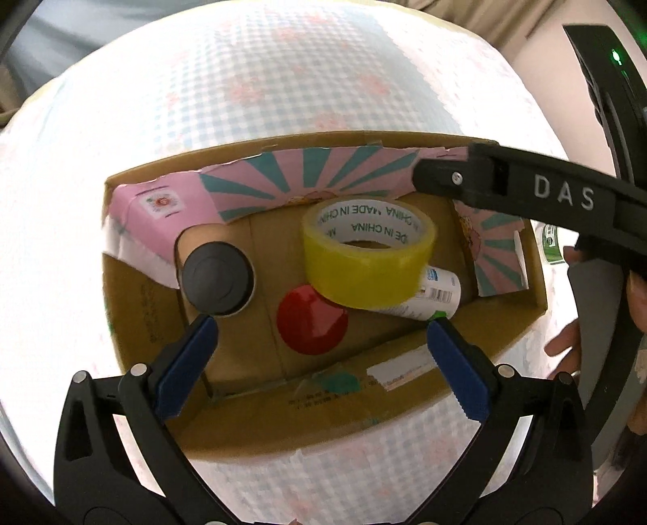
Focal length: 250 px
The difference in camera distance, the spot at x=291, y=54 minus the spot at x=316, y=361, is 7.0 centimeters.
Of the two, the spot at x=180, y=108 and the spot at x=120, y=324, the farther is the spot at x=180, y=108.
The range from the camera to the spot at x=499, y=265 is 20.6 centimeters.
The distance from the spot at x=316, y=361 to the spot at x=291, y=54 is 38.1 centimeters.
